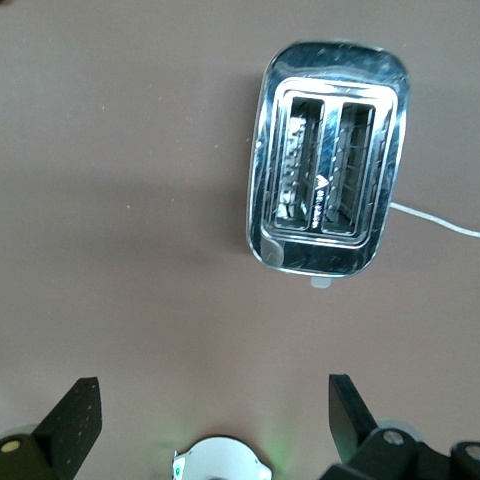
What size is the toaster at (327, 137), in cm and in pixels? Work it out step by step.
Actual span ≈ 24.4 cm
Edge pixels: (308, 274), (342, 42)
Span in the image = √((342 - 308)² + (274 - 42)²) = 234 px
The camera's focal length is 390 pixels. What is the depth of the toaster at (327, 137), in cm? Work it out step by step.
Depth = focal length × actual span / span in the image = 390 × 24.4 / 234 = 40.7 cm
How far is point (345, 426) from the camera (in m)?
0.125
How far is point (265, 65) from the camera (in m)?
0.556
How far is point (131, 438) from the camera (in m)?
0.744
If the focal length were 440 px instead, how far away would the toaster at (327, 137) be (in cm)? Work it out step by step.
Depth = focal length × actual span / span in the image = 440 × 24.4 / 234 = 45.9 cm
